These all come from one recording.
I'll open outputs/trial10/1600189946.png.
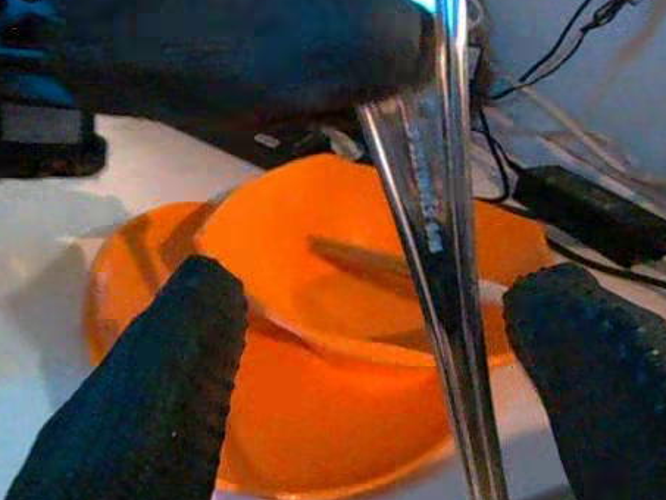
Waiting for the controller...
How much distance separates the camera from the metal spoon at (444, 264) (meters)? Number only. 0.101
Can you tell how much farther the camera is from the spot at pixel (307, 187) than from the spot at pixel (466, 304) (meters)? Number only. 0.267
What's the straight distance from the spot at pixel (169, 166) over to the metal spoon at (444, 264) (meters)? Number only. 0.412
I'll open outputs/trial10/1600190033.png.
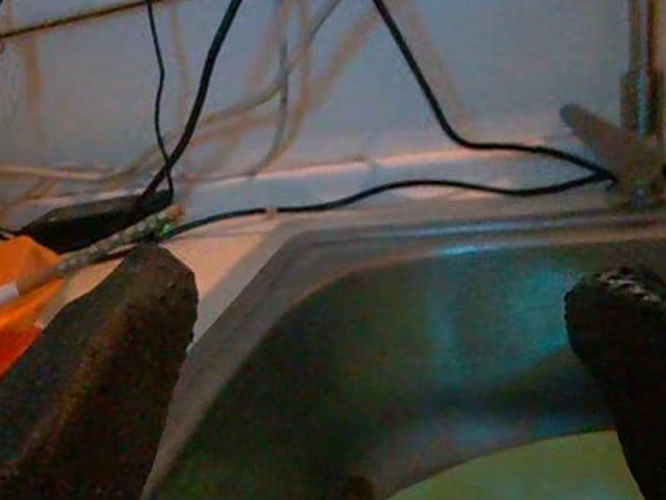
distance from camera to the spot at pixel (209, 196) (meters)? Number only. 0.552
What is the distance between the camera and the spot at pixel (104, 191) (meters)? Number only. 0.582
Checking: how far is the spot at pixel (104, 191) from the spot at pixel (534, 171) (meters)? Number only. 0.405
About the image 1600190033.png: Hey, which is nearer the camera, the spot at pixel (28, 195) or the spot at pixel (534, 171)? spot at pixel (534, 171)
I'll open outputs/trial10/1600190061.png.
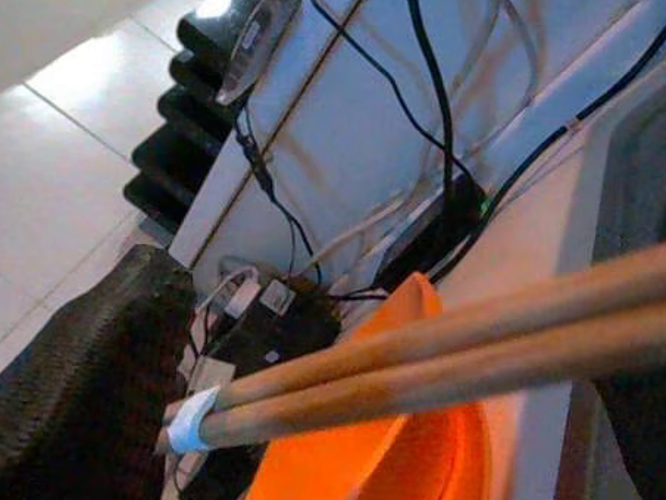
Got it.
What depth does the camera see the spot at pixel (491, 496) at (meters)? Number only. 0.257
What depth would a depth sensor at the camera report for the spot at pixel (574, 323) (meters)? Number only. 0.066
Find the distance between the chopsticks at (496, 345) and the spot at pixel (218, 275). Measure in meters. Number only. 0.767
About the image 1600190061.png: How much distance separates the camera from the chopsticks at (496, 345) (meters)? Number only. 0.072
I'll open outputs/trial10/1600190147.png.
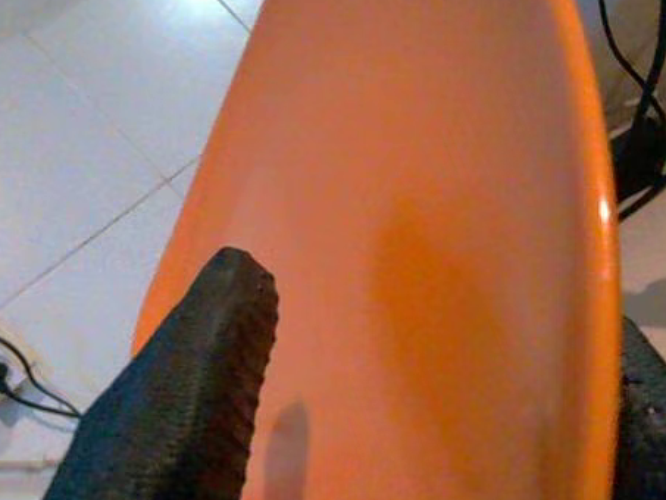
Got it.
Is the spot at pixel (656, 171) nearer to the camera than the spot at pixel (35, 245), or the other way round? spot at pixel (656, 171)
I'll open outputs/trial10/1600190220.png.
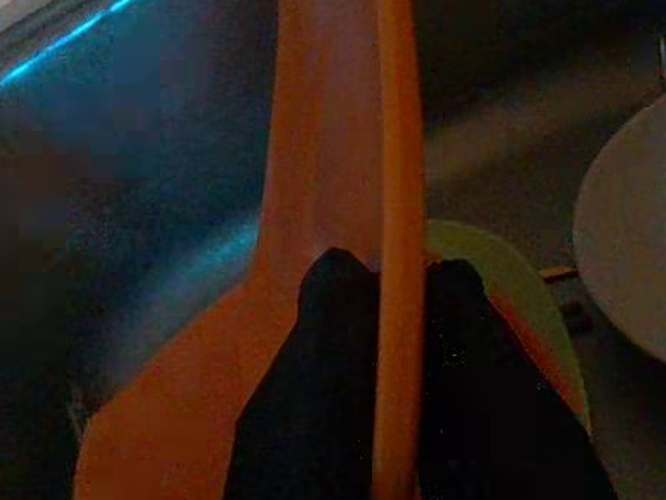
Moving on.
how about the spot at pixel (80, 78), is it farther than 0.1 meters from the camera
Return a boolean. true
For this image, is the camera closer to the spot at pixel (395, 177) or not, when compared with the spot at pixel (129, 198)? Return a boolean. true
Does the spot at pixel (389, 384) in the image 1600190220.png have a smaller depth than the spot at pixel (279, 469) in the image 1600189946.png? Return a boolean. true
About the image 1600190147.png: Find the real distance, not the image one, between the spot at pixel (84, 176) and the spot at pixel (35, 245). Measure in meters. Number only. 0.114
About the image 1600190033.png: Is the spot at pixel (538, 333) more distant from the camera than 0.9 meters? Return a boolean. false
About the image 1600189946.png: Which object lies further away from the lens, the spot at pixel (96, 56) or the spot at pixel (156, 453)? spot at pixel (96, 56)
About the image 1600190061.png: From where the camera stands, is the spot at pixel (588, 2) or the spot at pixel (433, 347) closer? spot at pixel (433, 347)
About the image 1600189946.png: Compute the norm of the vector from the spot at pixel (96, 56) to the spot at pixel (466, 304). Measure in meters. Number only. 0.072
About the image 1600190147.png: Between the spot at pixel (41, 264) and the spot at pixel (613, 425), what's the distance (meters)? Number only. 0.782
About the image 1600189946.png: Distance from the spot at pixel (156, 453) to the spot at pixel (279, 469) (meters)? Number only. 0.192
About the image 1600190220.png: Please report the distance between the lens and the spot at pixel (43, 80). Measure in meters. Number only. 0.278
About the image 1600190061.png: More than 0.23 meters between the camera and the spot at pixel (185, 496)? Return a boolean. true
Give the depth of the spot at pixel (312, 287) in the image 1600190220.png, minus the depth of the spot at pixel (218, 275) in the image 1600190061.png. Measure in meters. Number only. -0.733
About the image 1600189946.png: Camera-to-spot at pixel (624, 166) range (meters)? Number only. 0.507
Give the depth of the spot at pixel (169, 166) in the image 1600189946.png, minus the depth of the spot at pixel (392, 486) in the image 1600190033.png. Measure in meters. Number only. 0.062
